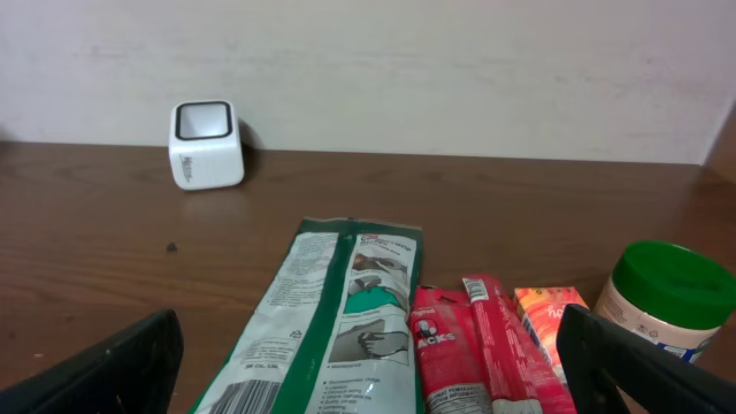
What's the depth to the green-and-white packet near <334, 322> (metres)? Tell me briefly. -> The camera is 0.27 meters from the green-and-white packet near <334, 322>.
Check if the green-lidded jar near <666, 300> is closer to camera than pixel <94, 245>. (yes/no) -> yes
Depth estimate for the red snack packet near <472, 344>, please. (in metres) Tell me briefly. -> It's roughly 0.26 meters from the lens.
the depth at pixel <480, 309> (metres)? Tell me briefly. -> Pixel <480, 309> sits about 0.28 meters away.
